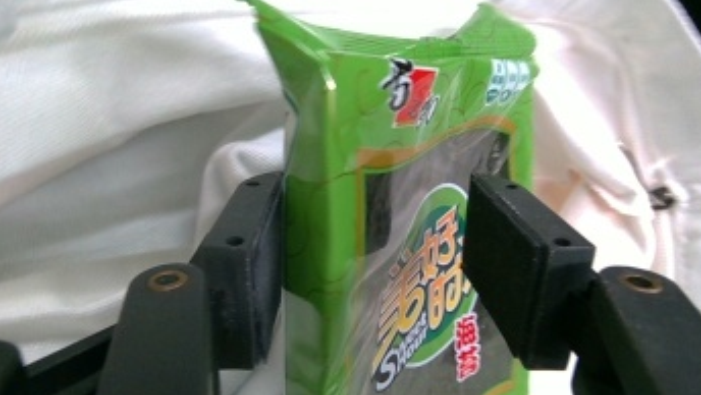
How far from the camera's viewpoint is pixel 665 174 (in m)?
0.180

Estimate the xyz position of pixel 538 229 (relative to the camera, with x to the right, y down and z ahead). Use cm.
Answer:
(3.5, 0.6, 8.2)

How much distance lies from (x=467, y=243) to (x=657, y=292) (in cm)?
4.3

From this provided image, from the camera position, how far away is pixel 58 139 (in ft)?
0.317

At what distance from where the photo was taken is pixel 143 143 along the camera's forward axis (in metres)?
0.129

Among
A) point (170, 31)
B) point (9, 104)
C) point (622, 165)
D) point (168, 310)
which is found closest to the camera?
point (168, 310)

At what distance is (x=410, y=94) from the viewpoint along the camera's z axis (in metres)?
0.095

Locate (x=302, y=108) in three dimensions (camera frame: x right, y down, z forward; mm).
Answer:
(-9, -17, 85)

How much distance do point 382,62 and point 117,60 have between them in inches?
2.33

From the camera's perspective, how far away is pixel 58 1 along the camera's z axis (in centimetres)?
8.1

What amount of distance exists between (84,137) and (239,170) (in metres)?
0.043

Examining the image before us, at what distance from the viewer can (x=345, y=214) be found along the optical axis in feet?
0.294

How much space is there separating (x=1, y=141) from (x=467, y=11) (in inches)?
5.60

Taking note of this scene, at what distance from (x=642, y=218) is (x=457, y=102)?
11.7 cm

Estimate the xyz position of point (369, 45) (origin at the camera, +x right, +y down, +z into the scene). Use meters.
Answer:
(0.004, -0.031, 0.090)

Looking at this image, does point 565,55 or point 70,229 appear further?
point 565,55

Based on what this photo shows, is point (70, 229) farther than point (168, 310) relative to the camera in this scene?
Yes

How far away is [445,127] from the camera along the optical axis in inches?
4.20

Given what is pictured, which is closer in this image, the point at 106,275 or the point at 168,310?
the point at 168,310

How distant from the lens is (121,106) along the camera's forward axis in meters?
0.106

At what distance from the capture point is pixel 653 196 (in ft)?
0.599

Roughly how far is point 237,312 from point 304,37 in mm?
51

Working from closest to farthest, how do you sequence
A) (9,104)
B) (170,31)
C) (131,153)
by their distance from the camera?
(9,104) < (170,31) < (131,153)
